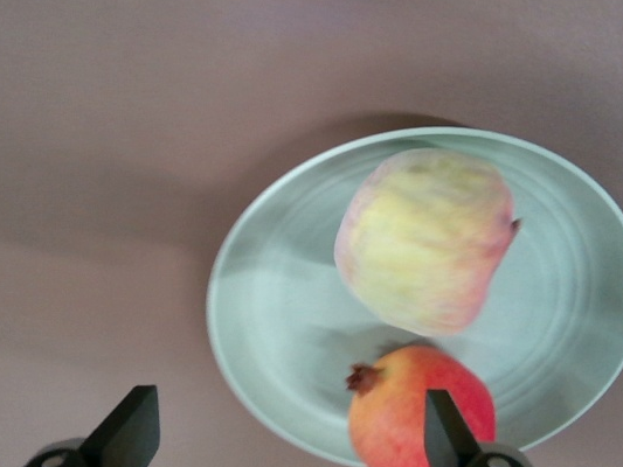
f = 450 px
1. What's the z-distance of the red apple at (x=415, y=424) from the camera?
223 mm
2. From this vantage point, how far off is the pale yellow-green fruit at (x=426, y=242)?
171 mm
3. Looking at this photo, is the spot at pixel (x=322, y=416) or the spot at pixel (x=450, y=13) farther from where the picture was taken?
the spot at pixel (x=322, y=416)
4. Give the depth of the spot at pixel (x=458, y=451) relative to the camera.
112 mm
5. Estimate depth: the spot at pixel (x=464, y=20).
193 mm
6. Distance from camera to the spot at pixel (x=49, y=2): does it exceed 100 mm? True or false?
true
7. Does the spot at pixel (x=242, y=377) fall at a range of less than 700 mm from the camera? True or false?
true
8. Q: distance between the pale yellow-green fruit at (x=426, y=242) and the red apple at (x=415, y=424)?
106 mm
